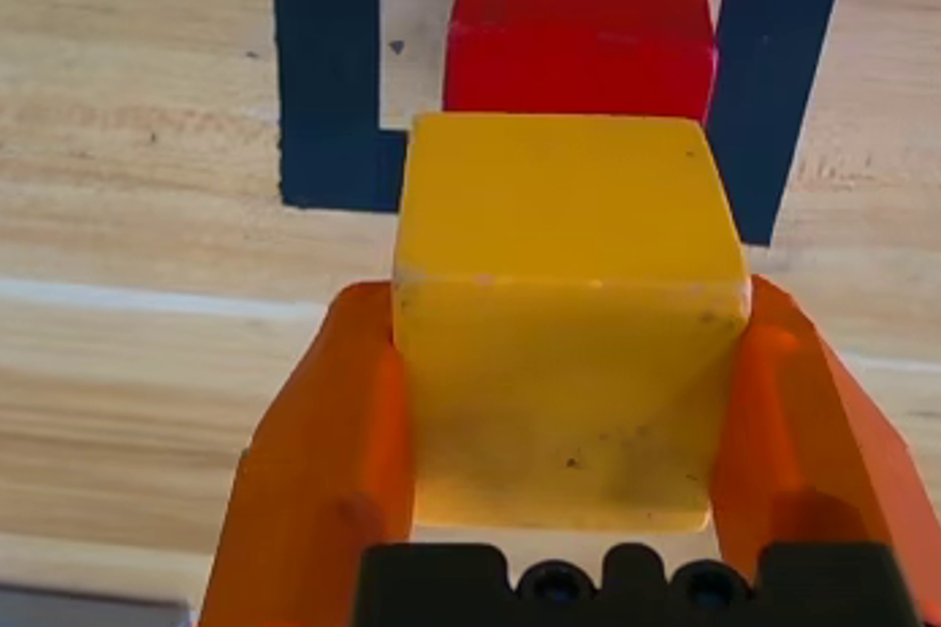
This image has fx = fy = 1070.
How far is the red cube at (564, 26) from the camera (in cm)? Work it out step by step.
Physical size ~ 3.9 cm
Edges: (451, 22), (711, 33)
Apparent size = sqrt((711 - 451)**2 + (33 - 22)**2) = 260 px
Depth = focal length * physical size / apparent size = 1070 * 3.9 / 260 = 16.1 cm
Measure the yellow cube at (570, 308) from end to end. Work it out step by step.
Physical size ~ 5.6 cm
Edges: (565, 528), (576, 118)
Apparent size = sqrt((576 - 565)**2 + (528 - 118)**2) = 410 px
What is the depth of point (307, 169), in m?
0.218
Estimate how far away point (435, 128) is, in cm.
14.5
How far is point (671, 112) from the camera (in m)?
0.159
